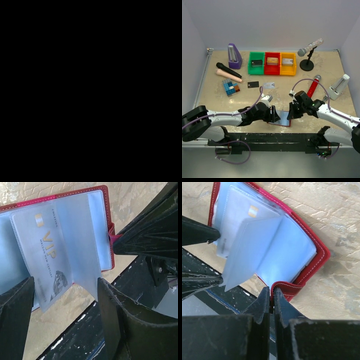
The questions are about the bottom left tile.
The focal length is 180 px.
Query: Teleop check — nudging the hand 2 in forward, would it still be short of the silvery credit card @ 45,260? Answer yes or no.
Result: no
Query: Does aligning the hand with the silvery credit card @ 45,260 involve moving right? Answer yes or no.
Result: no
